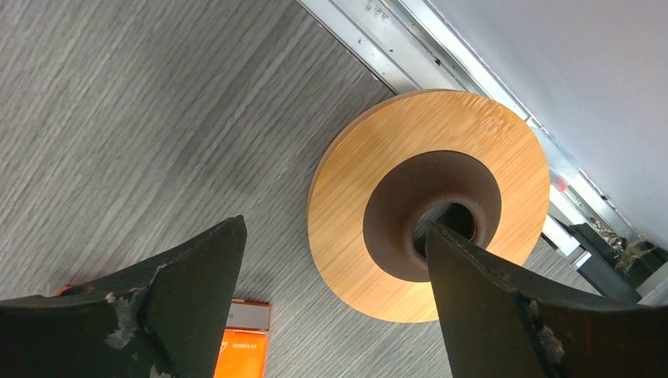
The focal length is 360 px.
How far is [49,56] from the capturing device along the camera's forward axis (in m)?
0.140

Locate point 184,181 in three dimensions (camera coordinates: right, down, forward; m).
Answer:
(-0.068, -0.003, 0.164)

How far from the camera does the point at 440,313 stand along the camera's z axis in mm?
128

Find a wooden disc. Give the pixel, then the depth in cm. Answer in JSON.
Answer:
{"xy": [352, 212], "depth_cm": 16.5}

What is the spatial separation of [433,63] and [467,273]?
14.4 cm

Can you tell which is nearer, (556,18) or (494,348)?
(494,348)

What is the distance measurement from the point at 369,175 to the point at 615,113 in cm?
12.2

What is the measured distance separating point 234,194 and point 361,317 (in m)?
0.100

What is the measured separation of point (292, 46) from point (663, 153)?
0.593 feet

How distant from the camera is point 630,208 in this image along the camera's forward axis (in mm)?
240

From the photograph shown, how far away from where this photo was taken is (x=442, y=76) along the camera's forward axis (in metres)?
0.208

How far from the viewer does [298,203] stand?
0.175 m

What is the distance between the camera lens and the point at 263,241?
0.588 ft

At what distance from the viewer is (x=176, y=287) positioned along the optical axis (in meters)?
0.091

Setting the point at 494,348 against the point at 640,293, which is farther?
the point at 640,293

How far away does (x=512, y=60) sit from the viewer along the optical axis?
19.1cm

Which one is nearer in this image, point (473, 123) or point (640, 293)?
point (473, 123)

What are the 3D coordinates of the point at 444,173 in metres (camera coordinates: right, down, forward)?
(0.049, -0.007, 0.159)
